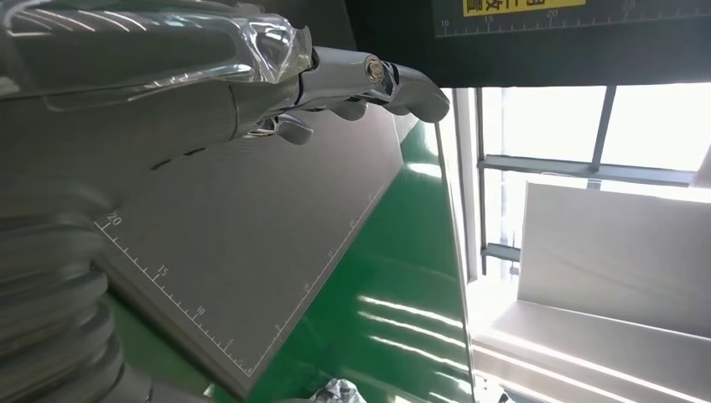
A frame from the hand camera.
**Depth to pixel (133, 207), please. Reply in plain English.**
Pixel (133, 207) has a depth from the camera of 226 millimetres.

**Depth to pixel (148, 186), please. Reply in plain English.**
Pixel (148, 186) has a depth from the camera of 233 millimetres.

